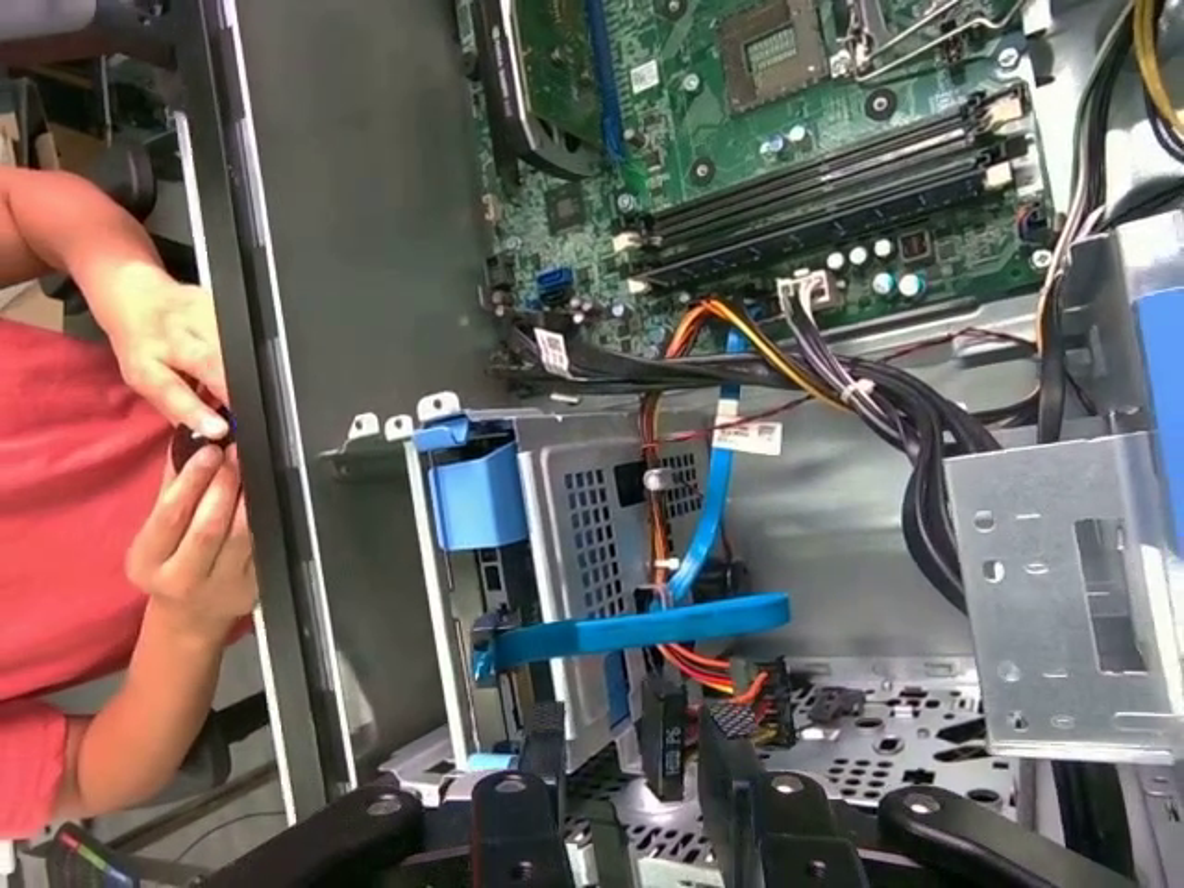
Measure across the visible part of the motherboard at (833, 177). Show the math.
Real span ≈ 25.5 cm
Edge pixels: (481, 177), (1042, 177)
Span in the image = 1042 − 481 = 561 px
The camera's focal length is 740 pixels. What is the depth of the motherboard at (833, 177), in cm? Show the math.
Depth = focal length × real span ÷ span in the image = 740 × 25.5 ÷ 561 = 33.6 cm
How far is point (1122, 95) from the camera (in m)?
0.245
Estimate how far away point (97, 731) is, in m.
0.624
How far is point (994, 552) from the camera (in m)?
0.144
